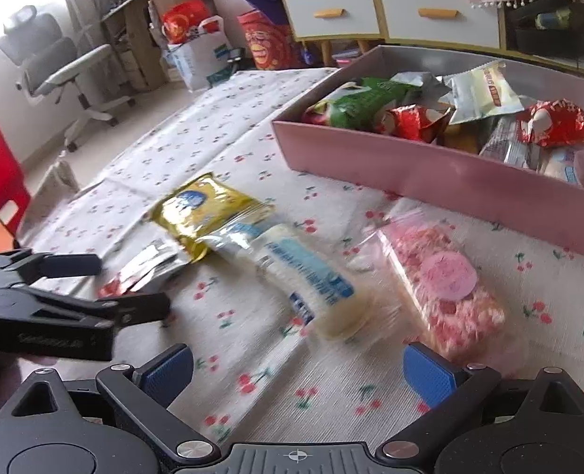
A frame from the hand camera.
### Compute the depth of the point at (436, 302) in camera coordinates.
14.3 cm

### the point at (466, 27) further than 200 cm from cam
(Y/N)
N

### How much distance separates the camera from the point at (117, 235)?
30.0 cm

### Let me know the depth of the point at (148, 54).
205.0 cm

